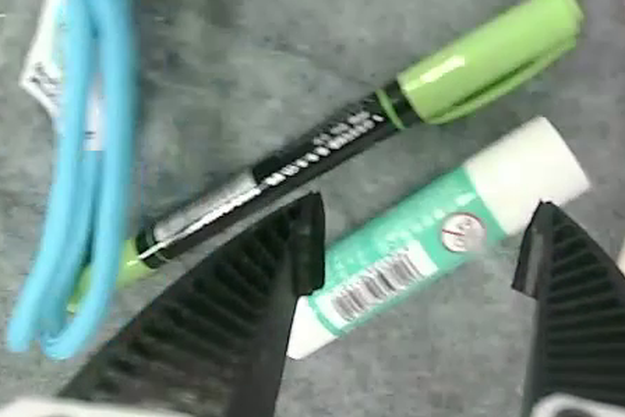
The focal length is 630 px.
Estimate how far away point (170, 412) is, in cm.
7.7
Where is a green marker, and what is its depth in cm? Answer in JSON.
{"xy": [511, 48], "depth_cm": 13.8}
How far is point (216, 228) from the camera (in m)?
0.152
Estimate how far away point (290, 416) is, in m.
0.179
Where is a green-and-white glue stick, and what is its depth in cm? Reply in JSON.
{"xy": [480, 204], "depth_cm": 14.0}
